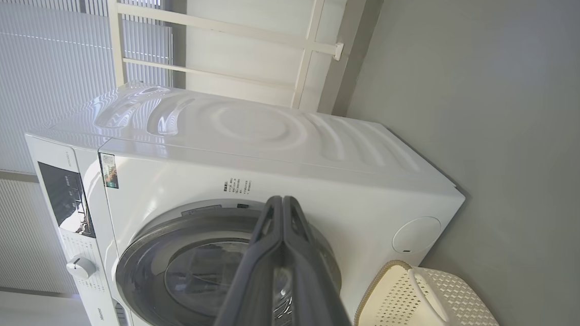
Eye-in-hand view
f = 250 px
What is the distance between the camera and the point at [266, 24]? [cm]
102.9 cm
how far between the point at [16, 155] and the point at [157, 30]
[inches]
36.2 in
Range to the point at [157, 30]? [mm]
961 mm
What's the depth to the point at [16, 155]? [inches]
41.3 in
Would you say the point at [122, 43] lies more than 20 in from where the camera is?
yes
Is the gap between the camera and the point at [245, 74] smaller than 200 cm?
yes
